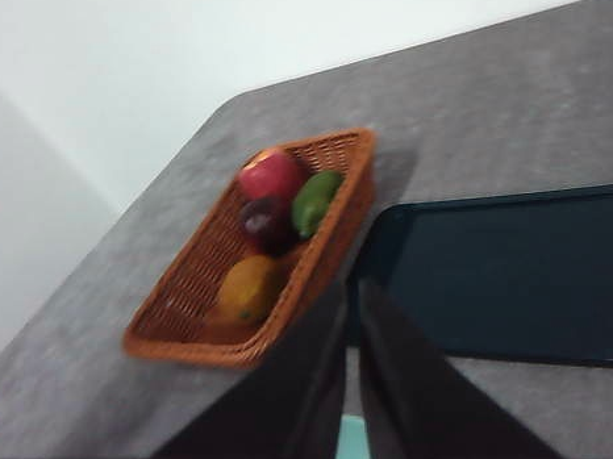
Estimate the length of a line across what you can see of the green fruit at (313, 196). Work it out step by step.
Actual size ~ 7.0 cm
Edges: (297, 230), (327, 170)
Apparent size = sqrt((327 - 297)**2 + (230 - 170)**2) = 67 px
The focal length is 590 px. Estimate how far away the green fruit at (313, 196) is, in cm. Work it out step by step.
Distance = focal length * actual size / apparent size = 590 * 7.0 / 67 = 61.6 cm
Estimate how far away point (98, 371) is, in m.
0.646
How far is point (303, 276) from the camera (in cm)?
50.4
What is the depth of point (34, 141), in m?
1.384
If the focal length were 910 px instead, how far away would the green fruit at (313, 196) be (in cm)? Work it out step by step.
Distance = focal length * actual size / apparent size = 910 * 7.0 / 67 = 95.1 cm
